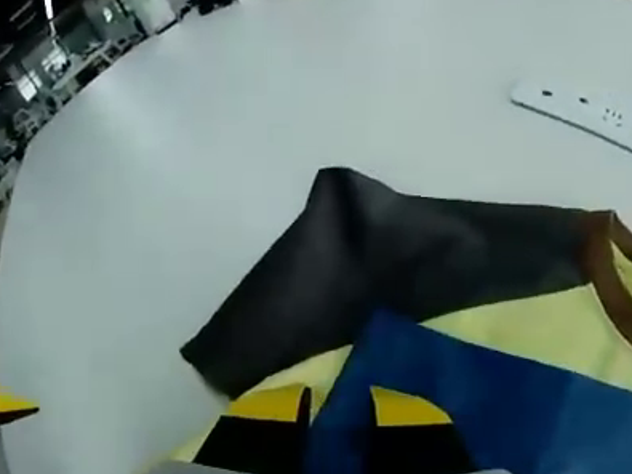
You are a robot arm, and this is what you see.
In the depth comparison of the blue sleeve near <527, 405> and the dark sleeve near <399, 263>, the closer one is the blue sleeve.
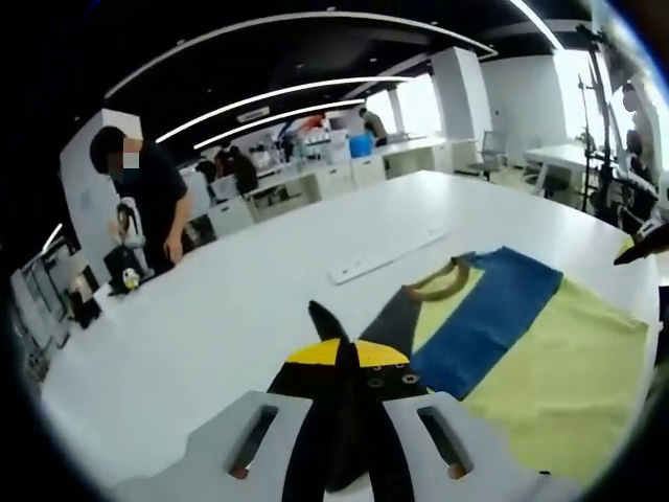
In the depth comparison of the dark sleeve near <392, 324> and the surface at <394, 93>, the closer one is the dark sleeve near <392, 324>.
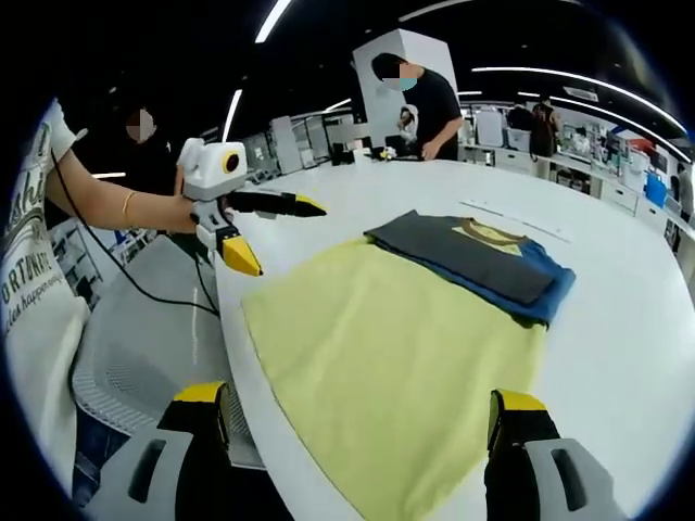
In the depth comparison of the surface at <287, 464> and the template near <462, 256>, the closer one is the surface at <287, 464>.
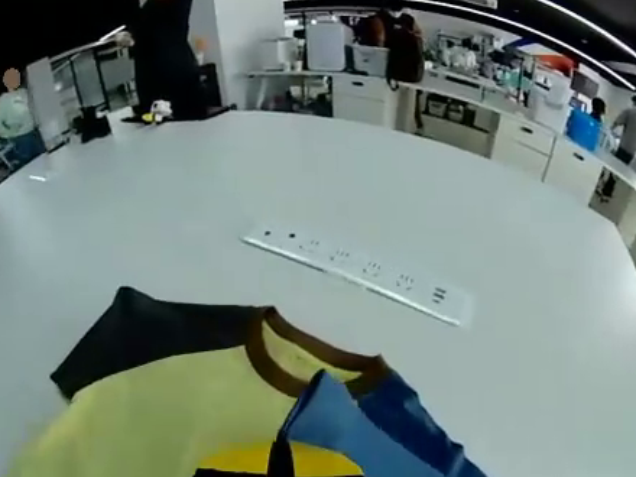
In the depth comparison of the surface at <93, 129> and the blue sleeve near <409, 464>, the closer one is the blue sleeve near <409, 464>.
